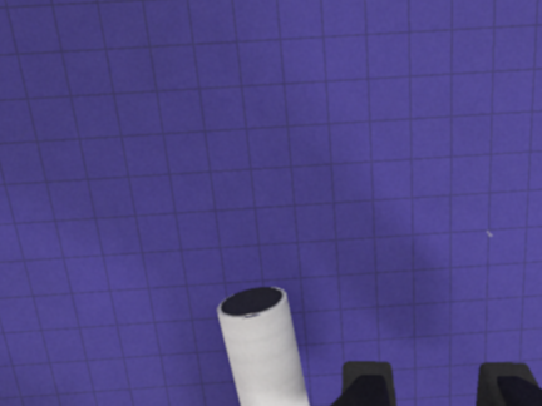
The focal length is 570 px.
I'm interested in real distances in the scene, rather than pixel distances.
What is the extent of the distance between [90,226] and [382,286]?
6.2cm

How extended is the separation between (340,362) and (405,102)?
6.0cm

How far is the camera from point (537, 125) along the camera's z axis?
11.1 centimetres

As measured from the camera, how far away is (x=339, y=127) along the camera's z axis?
114mm

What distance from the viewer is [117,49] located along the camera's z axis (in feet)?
0.374

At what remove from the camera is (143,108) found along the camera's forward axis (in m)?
0.116

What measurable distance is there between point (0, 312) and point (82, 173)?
0.037 meters

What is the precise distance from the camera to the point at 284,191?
119mm

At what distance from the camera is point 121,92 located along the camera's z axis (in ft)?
0.380

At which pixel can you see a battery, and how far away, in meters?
(266,376), 0.114 meters

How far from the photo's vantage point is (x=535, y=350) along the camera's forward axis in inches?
4.87

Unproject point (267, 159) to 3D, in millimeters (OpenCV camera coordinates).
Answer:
(0, -9, 117)

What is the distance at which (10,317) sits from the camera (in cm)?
13.1

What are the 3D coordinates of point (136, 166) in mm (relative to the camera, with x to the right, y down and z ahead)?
(-27, -7, 120)
